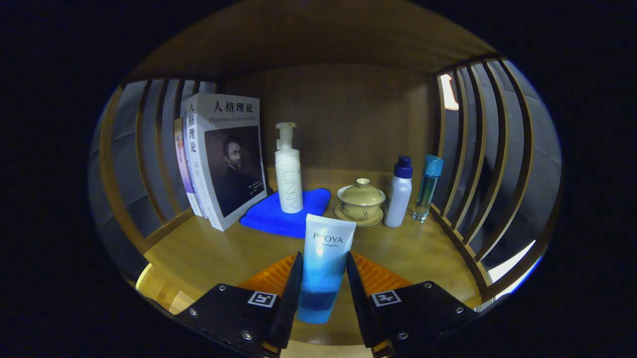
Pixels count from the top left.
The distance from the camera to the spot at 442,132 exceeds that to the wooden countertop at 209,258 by 3.0 in.
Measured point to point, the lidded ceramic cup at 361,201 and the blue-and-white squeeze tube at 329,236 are 5.1 in apart.
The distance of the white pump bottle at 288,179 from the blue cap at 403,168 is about 7.2 in.
